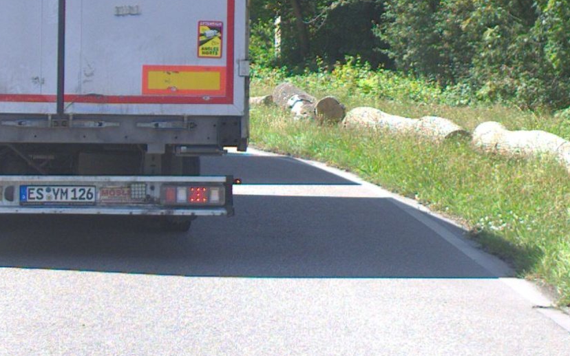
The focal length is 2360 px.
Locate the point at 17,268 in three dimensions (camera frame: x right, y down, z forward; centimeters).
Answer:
(-178, 59, 1563)

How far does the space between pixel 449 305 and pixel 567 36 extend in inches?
1060

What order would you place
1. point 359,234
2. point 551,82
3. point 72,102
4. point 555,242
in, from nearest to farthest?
point 72,102 < point 555,242 < point 359,234 < point 551,82

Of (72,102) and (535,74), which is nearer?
(72,102)

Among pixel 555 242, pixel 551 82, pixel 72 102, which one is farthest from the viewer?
pixel 551 82

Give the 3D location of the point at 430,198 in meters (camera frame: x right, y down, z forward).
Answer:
(1.40, 0.20, 22.74)

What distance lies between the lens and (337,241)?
59.7 feet

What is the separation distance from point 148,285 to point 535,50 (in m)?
26.0

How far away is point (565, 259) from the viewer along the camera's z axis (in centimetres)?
1535

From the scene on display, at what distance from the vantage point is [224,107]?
15425mm

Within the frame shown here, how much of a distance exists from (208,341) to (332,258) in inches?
185

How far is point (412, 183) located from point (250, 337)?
1185 centimetres

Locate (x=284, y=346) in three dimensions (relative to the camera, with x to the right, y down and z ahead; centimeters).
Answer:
(0, 85, 1208)

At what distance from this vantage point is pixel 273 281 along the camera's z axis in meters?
15.3

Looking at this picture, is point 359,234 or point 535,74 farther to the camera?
point 535,74

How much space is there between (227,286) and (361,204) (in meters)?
7.08

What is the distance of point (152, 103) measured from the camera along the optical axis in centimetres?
1538

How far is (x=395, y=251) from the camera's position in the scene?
57.1ft

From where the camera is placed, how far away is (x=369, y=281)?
50.4 feet

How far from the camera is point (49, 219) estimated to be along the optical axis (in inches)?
617

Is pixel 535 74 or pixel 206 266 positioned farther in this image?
pixel 535 74

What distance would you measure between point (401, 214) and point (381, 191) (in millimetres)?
2868

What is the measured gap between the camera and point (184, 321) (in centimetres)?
1291
